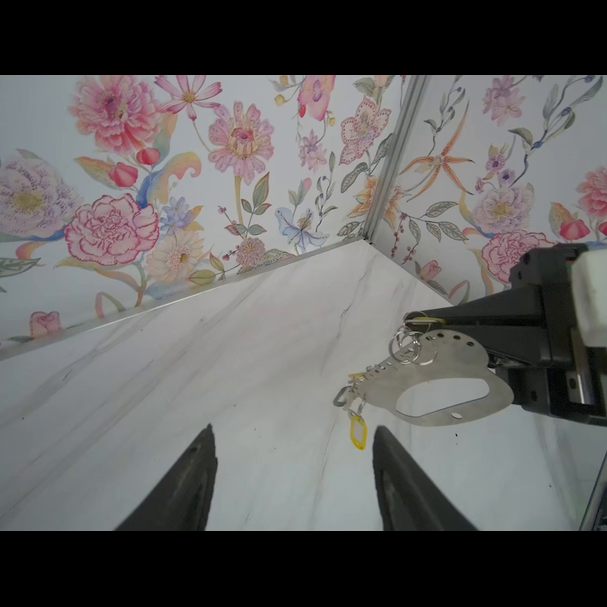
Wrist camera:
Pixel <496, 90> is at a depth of 573 millimeters.
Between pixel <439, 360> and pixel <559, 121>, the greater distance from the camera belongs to pixel <559, 121>.
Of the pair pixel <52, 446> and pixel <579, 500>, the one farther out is pixel <579, 500>.
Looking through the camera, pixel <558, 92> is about 505 millimeters away.
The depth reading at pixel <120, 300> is 557 millimeters.
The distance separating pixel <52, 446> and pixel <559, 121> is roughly 1032 millimeters.
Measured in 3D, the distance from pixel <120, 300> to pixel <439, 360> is 629 millimeters.
